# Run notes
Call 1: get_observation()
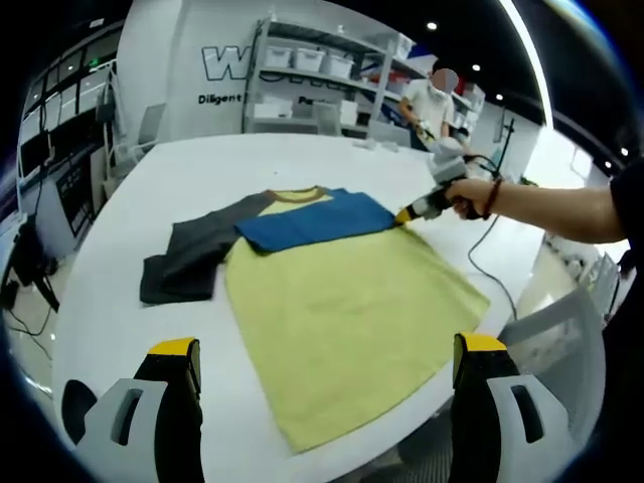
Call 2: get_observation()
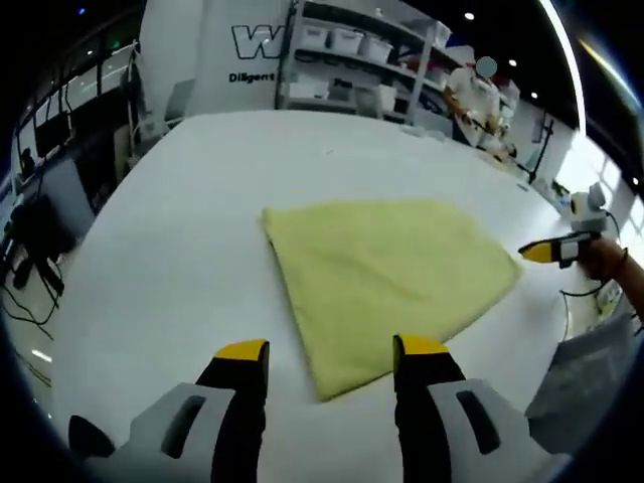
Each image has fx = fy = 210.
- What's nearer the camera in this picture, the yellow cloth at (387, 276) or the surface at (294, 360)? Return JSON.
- {"value": "surface at (294, 360)"}
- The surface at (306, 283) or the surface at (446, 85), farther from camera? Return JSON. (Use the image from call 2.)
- {"value": "surface at (446, 85)"}
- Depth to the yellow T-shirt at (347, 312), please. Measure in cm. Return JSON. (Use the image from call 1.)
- {"value_cm": 24.4}
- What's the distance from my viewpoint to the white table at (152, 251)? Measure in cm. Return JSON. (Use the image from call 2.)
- {"value_cm": 18.8}
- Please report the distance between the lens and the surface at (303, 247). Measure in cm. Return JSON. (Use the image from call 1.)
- {"value_cm": 32.3}
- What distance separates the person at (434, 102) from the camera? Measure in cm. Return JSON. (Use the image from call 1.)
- {"value_cm": 134.7}
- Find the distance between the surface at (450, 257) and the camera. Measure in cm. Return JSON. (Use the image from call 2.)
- {"value_cm": 26.2}
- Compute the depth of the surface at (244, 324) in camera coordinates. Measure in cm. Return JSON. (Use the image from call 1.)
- {"value_cm": 20.6}
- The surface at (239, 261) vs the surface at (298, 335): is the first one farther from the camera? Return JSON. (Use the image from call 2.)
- {"value": true}
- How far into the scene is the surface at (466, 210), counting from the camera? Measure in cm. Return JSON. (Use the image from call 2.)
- {"value_cm": 38.6}
